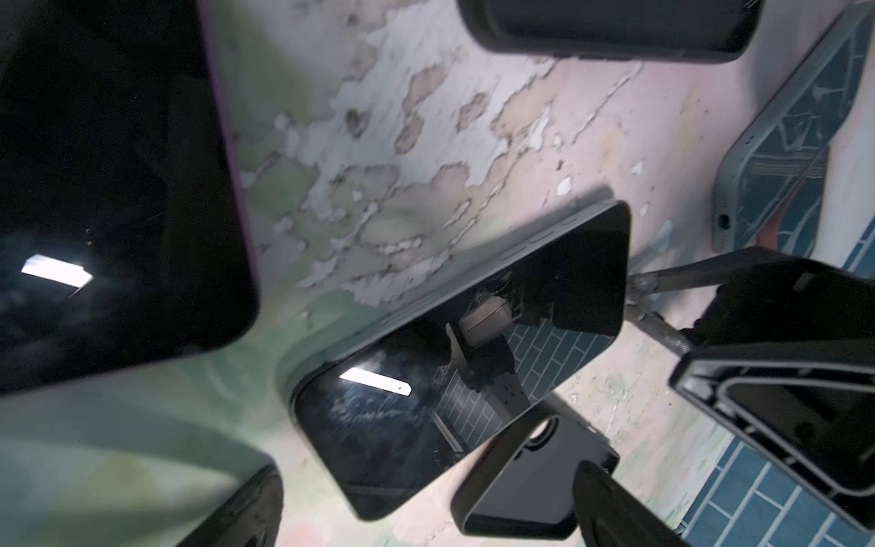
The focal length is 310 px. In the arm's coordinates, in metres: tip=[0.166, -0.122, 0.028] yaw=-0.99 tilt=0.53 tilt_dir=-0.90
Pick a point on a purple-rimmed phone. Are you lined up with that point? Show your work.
Purple-rimmed phone: pixel (119, 189)
Where the gripper would land: (400, 440)
Gap right in the picture ~ -0.050 m
Gap up in the picture ~ 0.080 m
Picture right, in the arm's axes = (cos(yaw), sin(yaw)) = (cos(-0.99), sin(-0.99)) = (0.549, -0.836)
Picture up, in the arm's axes = (-sin(yaw), cos(yaw)) = (0.836, 0.549)
Move = gap right * picture right + gap up * picture up = -0.050 * (0.549, -0.836) + 0.080 * (0.836, 0.549) = (0.039, 0.086) m
Goal = tip + move = (0.166, -0.122) + (0.039, 0.086) = (0.205, -0.036) m
Length of the move = sqrt(0.039**2 + 0.086**2) = 0.094 m
Lined up (within 0.02 m)? 0.094 >= 0.02, so no
